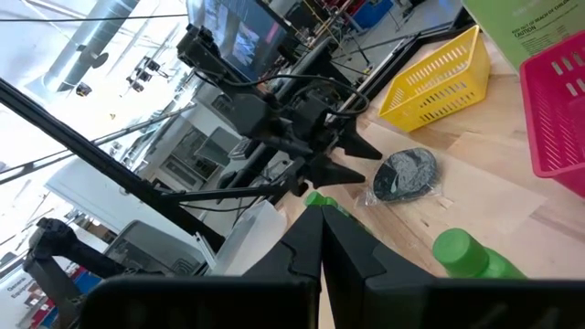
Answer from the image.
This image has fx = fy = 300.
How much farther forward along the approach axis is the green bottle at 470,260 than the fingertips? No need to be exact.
3 cm
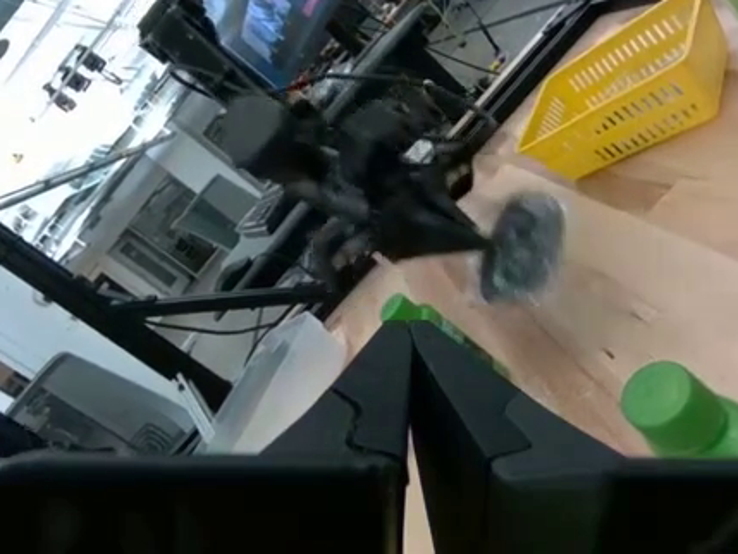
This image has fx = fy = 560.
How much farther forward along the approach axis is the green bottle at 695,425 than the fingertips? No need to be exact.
3 cm
